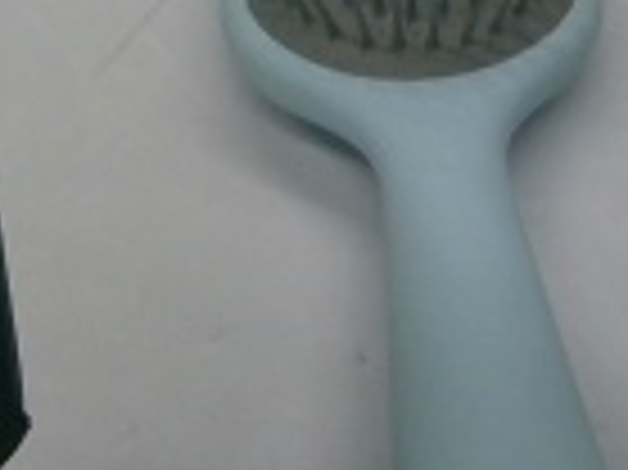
**Is pixel (332, 61) or is pixel (304, 458) the farther one from the camera?**
Pixel (332, 61)

**Could you check if the light blue hairbrush at (454, 169) is closer to the camera than 0.3 m?**
Yes

**please estimate depth for pixel (47, 422)
Report lengths in m. Roughly is fine.**
Roughly 0.15 m

**I'd like the distance from the camera to pixel (503, 354). Report lengths in m. Roughly is fine.**
Roughly 0.12 m

**Pixel (187, 201) is how far from the camera, in m? Roughly is fine.**
Roughly 0.18 m

**Range to pixel (354, 15), in m? Roughly is fine.**
Roughly 0.17 m

**I'd like the distance from the camera to pixel (38, 458). Report lengths in m. Roughly is fine.**
Roughly 0.15 m

**Pixel (503, 354) from the light blue hairbrush at (454, 169), distance, in m? Roughly is fine.**
Roughly 0.04 m

